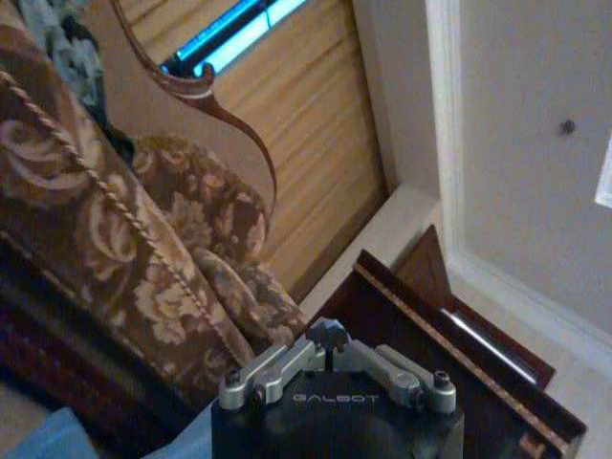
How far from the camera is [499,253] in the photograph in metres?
3.014

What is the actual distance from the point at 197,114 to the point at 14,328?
1.159 metres

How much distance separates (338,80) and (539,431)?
272.9cm

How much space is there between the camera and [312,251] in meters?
3.374

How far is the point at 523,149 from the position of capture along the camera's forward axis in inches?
91.55

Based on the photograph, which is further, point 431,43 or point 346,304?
point 431,43

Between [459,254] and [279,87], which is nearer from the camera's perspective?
[279,87]

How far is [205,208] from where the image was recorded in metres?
1.475

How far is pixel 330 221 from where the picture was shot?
11.118 feet

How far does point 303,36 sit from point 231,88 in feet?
2.311

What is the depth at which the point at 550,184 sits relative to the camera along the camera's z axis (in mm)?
2303

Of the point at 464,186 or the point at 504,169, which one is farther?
the point at 464,186

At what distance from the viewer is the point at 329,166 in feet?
10.258

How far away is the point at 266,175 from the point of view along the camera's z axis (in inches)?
81.55

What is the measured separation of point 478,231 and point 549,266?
62.1cm

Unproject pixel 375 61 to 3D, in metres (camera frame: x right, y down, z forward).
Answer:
(0.596, -1.176, 2.833)

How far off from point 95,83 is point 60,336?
704 mm

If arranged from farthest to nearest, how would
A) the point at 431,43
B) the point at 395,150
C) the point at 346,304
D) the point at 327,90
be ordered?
the point at 395,150 → the point at 327,90 → the point at 431,43 → the point at 346,304

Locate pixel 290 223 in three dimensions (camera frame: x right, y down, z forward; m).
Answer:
(-0.194, -0.076, 3.067)

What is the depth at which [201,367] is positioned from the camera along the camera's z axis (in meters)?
0.920

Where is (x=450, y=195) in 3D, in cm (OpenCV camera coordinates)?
(137.0, -27.8, 302.2)

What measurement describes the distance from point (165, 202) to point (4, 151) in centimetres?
78.0

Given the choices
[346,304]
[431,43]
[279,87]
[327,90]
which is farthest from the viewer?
[327,90]
